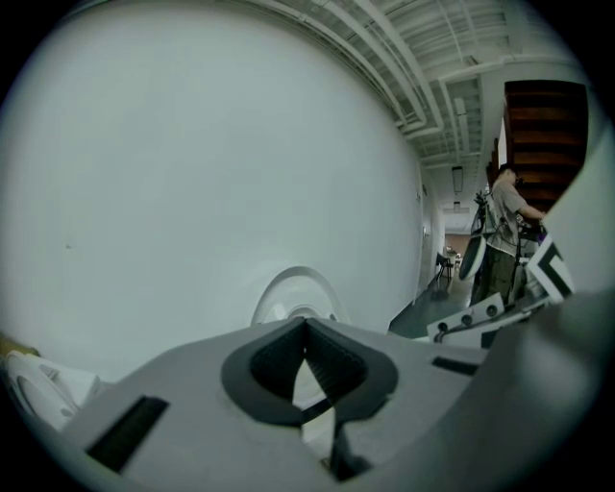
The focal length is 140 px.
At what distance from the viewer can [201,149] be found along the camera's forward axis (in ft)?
1.055

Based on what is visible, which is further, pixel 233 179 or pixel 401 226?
pixel 401 226

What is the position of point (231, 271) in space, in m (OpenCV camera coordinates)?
(-0.223, 0.075, 0.399)

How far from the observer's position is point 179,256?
313 millimetres

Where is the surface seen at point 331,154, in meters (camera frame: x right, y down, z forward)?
(0.116, -0.439, 0.622)

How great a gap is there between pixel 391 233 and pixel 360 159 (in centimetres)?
61.6

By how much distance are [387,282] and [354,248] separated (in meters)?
0.589

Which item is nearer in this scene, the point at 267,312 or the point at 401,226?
the point at 267,312

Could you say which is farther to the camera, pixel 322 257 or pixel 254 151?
pixel 322 257

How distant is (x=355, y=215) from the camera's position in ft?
2.438

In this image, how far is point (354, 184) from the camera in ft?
2.407

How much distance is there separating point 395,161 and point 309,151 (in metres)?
1.094

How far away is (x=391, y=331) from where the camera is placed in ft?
3.900

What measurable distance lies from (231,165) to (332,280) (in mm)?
603

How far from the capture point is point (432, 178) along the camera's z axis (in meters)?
2.579

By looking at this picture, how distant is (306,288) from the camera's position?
1.580ft

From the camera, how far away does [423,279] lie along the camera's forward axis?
2.081m
